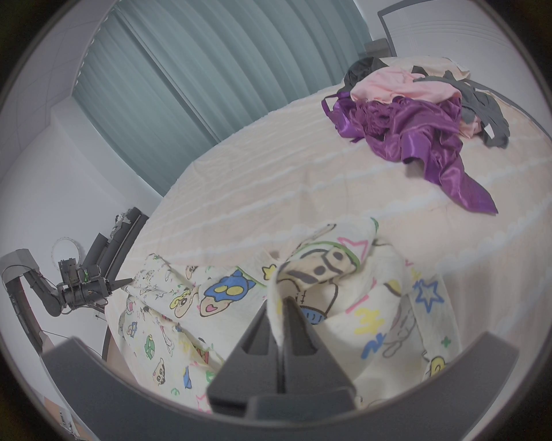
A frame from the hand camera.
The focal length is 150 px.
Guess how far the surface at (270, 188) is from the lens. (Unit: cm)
27.4 cm.

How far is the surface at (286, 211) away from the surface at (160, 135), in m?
2.033 m.

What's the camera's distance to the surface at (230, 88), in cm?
101.5 cm.

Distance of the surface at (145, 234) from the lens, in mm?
636 mm.

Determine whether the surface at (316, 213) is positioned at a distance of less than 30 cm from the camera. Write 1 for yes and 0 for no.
1

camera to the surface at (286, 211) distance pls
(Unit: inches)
8.3 in.

